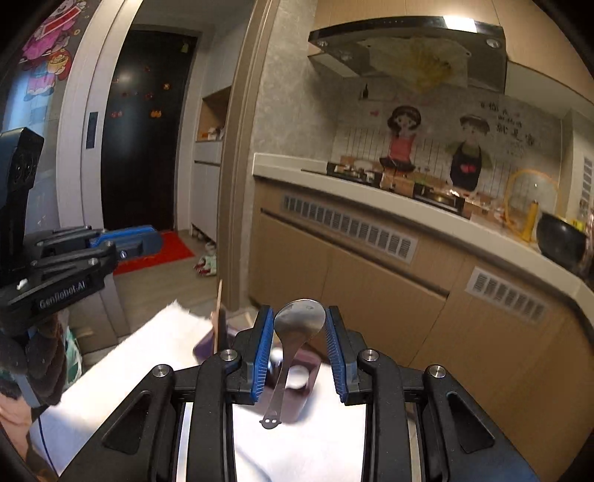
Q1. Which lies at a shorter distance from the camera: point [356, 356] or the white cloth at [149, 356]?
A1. point [356, 356]

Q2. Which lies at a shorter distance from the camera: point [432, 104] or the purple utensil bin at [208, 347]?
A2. purple utensil bin at [208, 347]

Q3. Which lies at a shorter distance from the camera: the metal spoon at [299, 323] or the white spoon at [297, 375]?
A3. metal spoon

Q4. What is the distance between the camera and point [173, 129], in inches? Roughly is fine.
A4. 71

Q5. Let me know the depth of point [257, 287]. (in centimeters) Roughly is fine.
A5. 125

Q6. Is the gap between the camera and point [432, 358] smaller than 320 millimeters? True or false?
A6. False.

